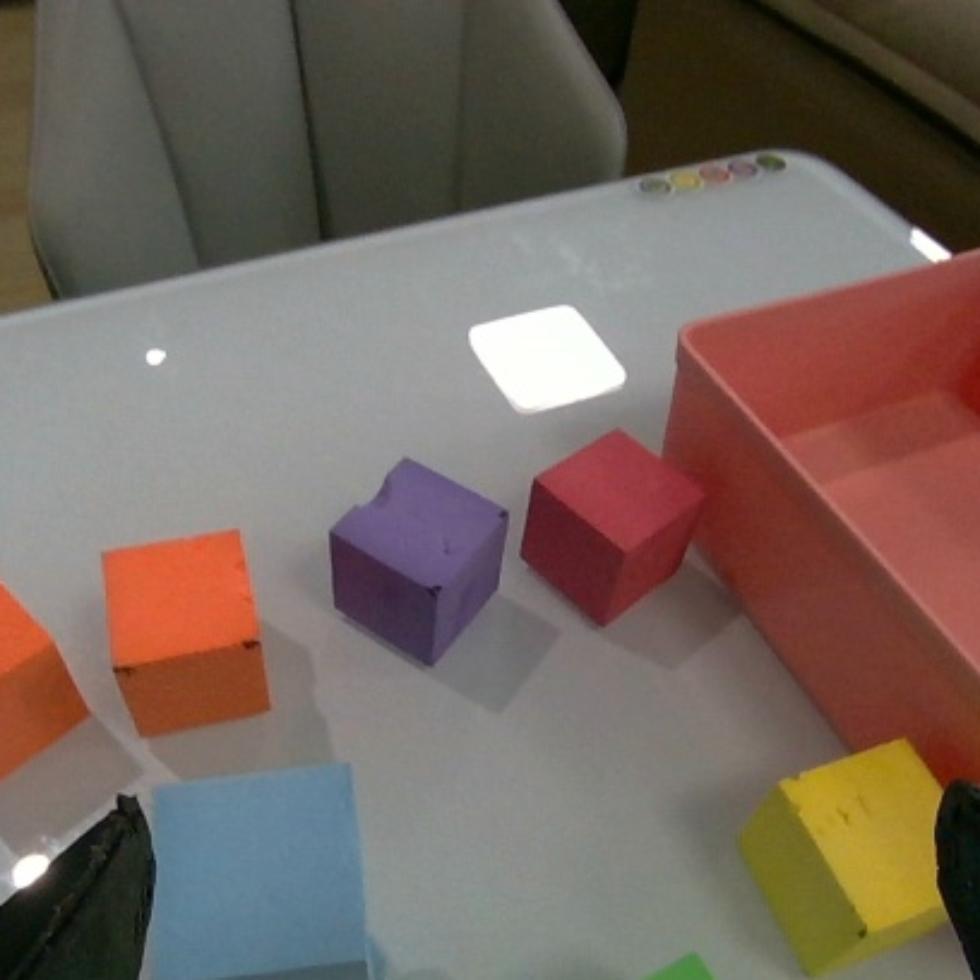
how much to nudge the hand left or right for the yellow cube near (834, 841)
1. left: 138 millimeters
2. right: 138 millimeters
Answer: 2
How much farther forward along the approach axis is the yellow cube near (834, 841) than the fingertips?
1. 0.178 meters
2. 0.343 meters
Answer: 1
